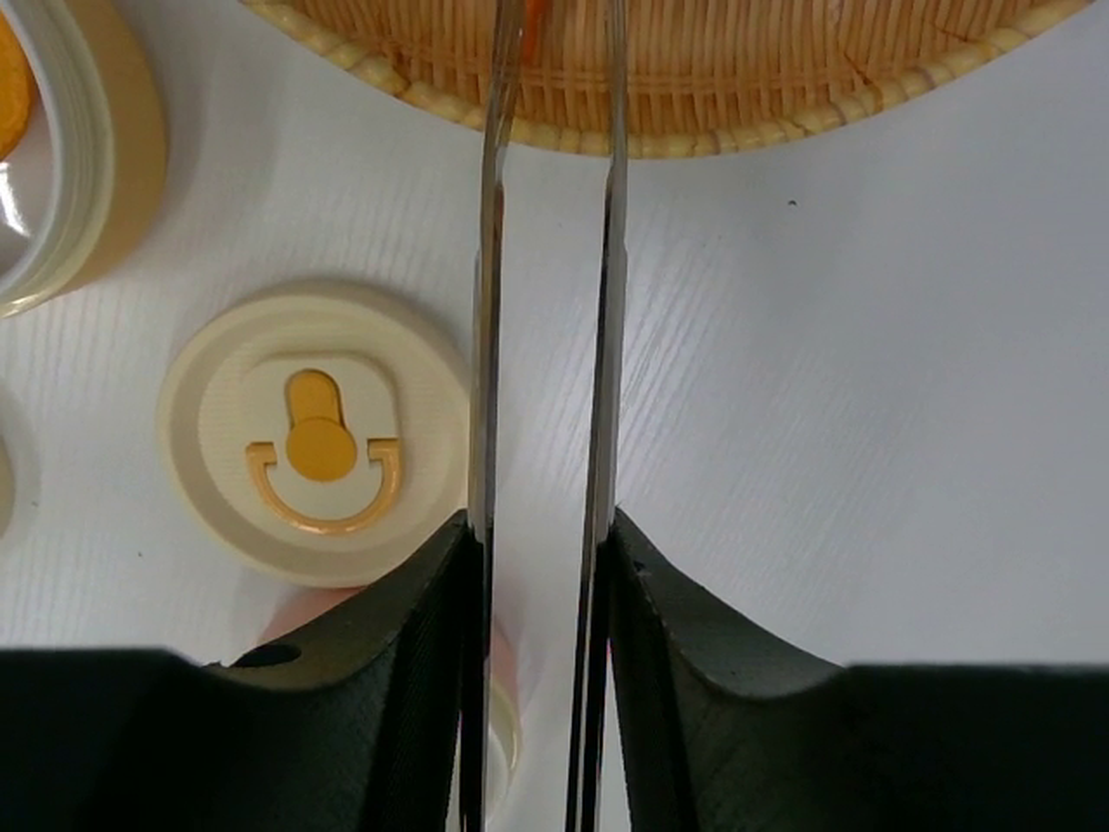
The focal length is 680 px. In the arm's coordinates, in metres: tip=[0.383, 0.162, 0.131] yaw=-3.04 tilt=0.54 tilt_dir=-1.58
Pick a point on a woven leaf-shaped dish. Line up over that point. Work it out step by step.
Woven leaf-shaped dish: pixel (730, 73)
Spot straight below the gripper: (520, 375)
Offset right in the picture ≈ 0.065 m
Offset up in the picture ≈ 0.102 m
Picture right, in the arm's axes = (cos(yaw), sin(yaw)) = (cos(-3.04), sin(-3.04)) = (-0.995, -0.101)
Picture up, in the arm's axes = (-sin(yaw), cos(yaw)) = (0.101, -0.995)
Move = offset right × picture right + offset up × picture up = 0.065 × (-0.995, -0.101) + 0.102 × (0.101, -0.995) = (-0.054, -0.108) m
New position = tip + move = (0.383, 0.162) + (-0.054, -0.108) = (0.329, 0.054) m
Distance to move = √((-0.054)² + (-0.108)²) = 0.121 m
Lined up before moving (within 0.02 m)? 0.121 ≥ 0.02, so no
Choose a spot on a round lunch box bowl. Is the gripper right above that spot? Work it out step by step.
Round lunch box bowl: pixel (82, 177)
Spot straight below the gripper: (520, 375)
Offset right in the picture ≈ -0.118 m
Offset up in the picture ≈ 0.069 m
Picture right, in the arm's axes = (cos(yaw), sin(yaw)) = (cos(-3.04), sin(-3.04)) = (-0.995, -0.101)
Picture up, in the arm's axes = (-sin(yaw), cos(yaw)) = (0.101, -0.995)
Move = offset right × picture right + offset up × picture up = -0.118 × (-0.995, -0.101) + 0.069 × (0.101, -0.995) = (0.124, -0.057) m
New position = tip + move = (0.383, 0.162) + (0.124, -0.057) = (0.507, 0.105) m
Distance to move = √(0.124² + (-0.057)²) = 0.136 m
Lined up (within 0.02 m)? 0.136 ≥ 0.02, so no
